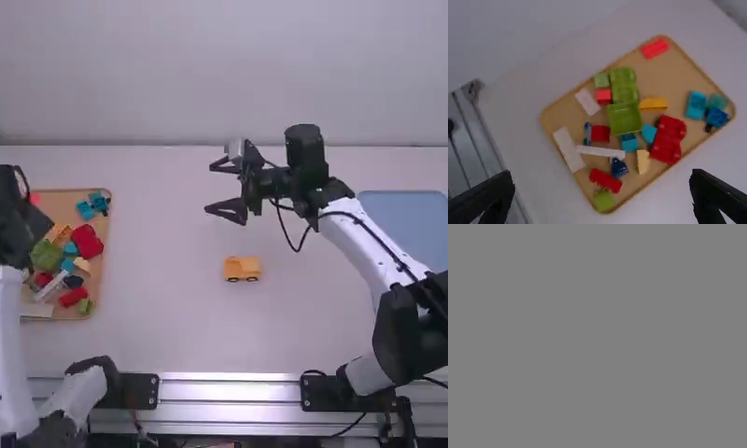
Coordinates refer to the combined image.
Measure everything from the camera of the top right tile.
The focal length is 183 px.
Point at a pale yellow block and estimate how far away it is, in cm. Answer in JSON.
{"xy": [643, 161], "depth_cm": 36.2}
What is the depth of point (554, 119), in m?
0.43
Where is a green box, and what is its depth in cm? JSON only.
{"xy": [625, 119], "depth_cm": 38.3}
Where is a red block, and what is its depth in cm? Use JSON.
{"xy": [606, 180], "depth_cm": 35.4}
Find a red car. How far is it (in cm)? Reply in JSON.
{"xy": [667, 140], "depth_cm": 37.5}
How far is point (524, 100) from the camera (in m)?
0.45
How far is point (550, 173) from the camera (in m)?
0.40
